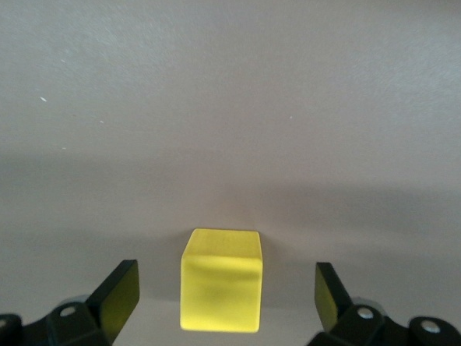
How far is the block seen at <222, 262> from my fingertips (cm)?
That's about 1.7 cm.

